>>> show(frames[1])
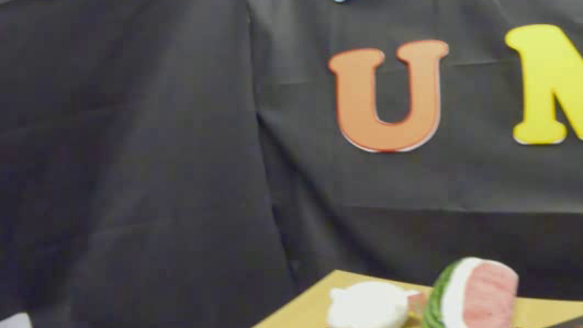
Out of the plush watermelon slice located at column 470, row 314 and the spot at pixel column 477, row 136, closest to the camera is the plush watermelon slice located at column 470, row 314.
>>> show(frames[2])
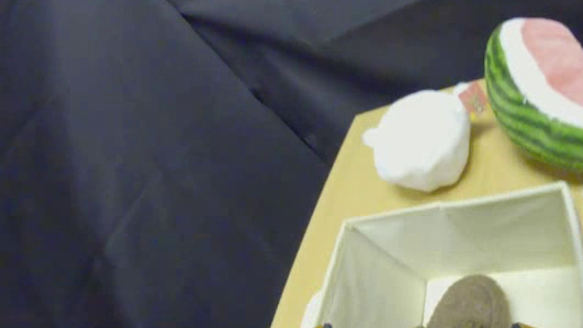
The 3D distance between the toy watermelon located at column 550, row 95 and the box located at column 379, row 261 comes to twenty-seven centimetres.
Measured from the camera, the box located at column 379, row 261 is thirty-two centimetres away.
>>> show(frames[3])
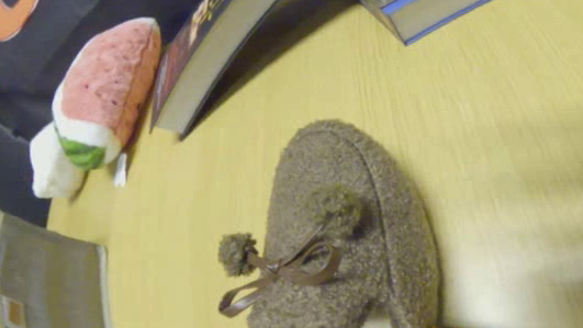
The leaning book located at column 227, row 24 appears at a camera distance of thirty-one centimetres.
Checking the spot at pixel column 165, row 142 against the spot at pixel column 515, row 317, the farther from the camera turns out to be the spot at pixel column 165, row 142.
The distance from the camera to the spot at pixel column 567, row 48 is seventeen centimetres.
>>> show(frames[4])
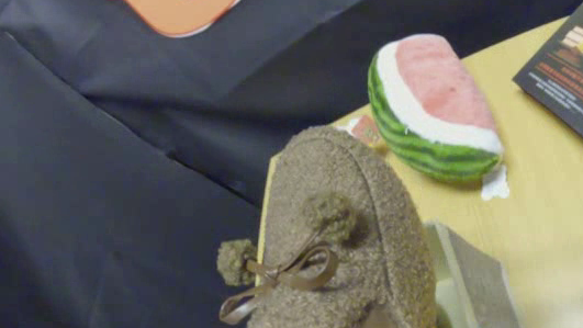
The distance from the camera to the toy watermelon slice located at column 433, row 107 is forty centimetres.
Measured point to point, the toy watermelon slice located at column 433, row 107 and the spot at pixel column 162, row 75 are sixty-six centimetres apart.
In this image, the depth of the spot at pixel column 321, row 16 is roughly sixty-five centimetres.
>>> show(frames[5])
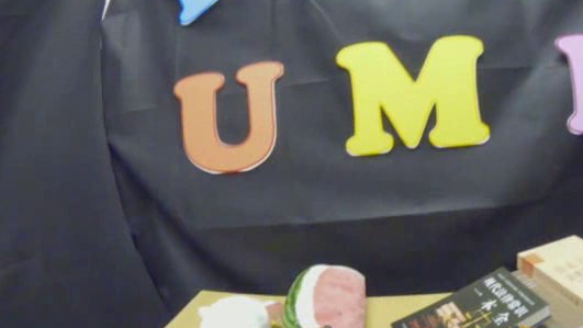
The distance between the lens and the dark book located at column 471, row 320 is forty-nine centimetres.
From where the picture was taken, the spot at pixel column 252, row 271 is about ninety-eight centimetres away.
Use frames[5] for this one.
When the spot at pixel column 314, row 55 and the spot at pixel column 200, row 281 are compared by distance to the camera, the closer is the spot at pixel column 314, row 55.
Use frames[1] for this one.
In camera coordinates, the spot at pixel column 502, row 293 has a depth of forty-seven centimetres.
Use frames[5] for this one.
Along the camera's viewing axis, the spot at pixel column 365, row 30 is eighty-one centimetres out.
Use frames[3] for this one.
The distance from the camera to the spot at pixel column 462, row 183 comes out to eighteen centimetres.
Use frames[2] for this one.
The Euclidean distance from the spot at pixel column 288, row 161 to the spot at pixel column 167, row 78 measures forty-two centimetres.
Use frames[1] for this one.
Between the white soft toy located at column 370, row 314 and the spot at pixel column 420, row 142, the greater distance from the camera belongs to the spot at pixel column 420, row 142.
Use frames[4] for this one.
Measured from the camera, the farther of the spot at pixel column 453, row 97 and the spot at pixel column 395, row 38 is the spot at pixel column 395, row 38.
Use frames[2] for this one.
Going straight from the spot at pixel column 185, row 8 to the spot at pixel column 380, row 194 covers seventy-four centimetres.
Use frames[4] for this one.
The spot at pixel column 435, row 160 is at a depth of thirty-nine centimetres.
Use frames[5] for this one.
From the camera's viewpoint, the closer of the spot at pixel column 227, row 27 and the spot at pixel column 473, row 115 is the spot at pixel column 473, row 115.
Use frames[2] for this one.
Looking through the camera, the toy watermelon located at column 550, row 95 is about twenty-nine centimetres away.
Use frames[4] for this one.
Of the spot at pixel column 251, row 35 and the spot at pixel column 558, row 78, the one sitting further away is the spot at pixel column 251, row 35.
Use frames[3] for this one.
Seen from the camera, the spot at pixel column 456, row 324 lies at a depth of fourteen centimetres.
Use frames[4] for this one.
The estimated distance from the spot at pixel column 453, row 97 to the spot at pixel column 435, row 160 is ten centimetres.
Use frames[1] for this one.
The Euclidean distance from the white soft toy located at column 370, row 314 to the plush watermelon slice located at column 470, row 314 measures seventeen centimetres.
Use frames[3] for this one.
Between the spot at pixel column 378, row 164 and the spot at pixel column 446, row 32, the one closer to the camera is the spot at pixel column 378, row 164.
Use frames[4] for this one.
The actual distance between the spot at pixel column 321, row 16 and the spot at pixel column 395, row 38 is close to sixteen centimetres.
